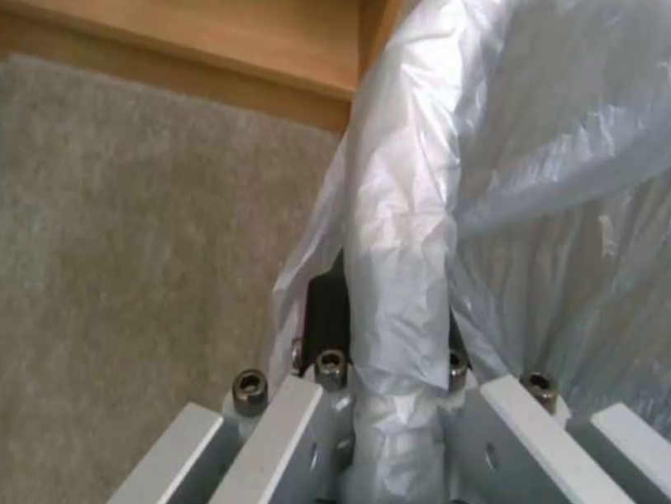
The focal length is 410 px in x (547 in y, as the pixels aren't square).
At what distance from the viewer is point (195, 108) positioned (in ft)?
1.466

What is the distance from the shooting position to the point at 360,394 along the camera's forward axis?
0.100 metres

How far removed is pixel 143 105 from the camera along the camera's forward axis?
0.434 meters

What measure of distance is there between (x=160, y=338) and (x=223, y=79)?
0.212m

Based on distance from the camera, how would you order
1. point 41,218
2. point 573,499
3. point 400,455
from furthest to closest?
point 41,218 > point 400,455 > point 573,499

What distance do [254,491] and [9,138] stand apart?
0.456m

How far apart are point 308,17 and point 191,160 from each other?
173 millimetres

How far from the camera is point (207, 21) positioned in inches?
16.20

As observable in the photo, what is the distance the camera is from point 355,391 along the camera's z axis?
0.101m

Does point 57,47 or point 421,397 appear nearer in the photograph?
point 421,397

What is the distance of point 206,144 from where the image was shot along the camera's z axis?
43.8 cm

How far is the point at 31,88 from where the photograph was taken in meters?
0.408

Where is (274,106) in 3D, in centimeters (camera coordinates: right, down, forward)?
(-6.9, -12.3, 45.7)

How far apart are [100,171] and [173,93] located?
0.332 feet

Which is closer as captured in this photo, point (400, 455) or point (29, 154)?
point (400, 455)

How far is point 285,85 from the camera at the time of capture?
1.433ft

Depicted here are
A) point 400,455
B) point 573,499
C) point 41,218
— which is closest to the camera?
point 573,499

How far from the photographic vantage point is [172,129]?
17.06 inches

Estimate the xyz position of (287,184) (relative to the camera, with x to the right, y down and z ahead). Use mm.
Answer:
(-53, -56, 448)

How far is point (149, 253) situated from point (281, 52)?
0.203 m

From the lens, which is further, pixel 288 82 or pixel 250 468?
pixel 288 82

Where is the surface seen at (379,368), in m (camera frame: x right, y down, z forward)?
(0.011, 0.021, 0.098)

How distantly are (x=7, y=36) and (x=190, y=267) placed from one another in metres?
0.256
